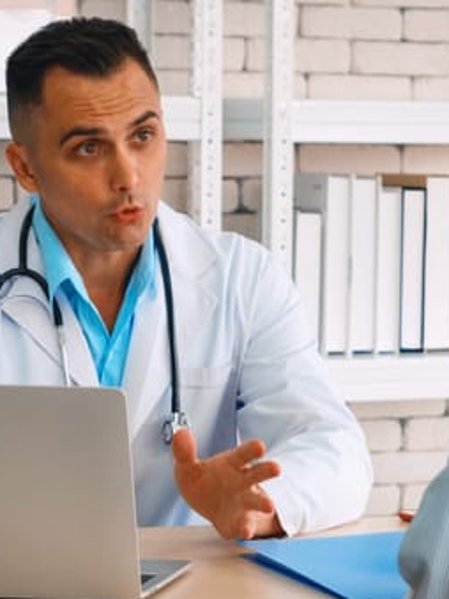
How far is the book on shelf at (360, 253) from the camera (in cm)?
295.3
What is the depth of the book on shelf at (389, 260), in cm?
297.5
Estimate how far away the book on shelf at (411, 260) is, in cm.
298.4
